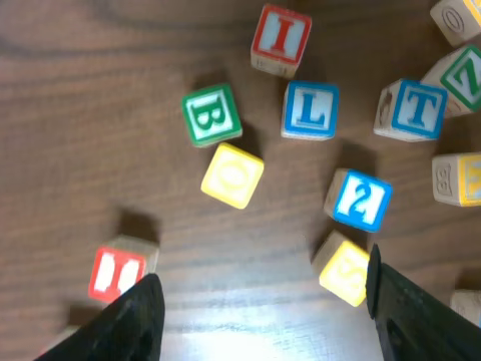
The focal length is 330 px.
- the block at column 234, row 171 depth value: 19.1 cm.
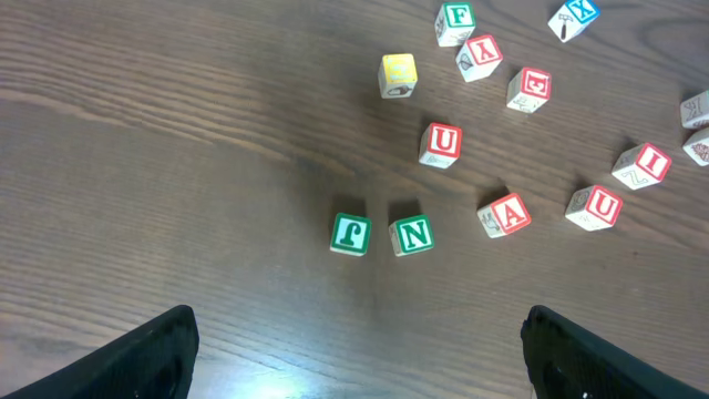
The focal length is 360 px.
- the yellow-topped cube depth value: 34.6 cm.
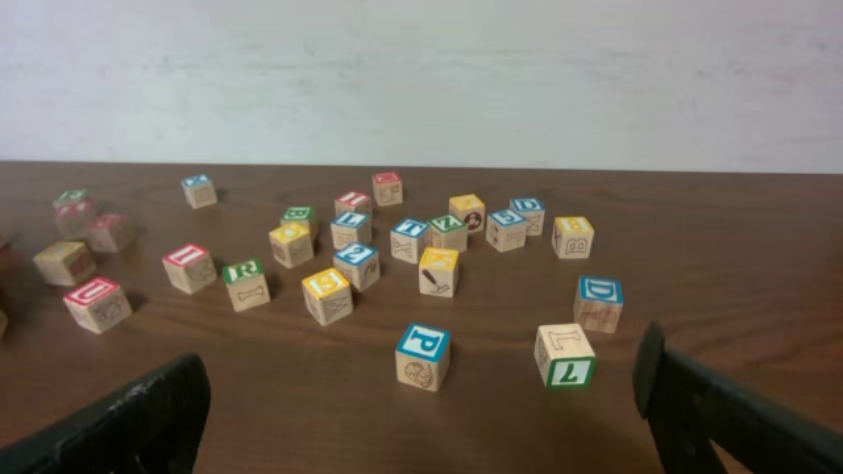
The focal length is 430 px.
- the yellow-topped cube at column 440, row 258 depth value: 37.1 cm.
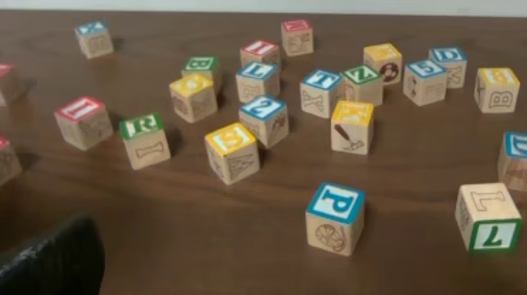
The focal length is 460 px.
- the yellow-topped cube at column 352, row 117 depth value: 36.8 cm.
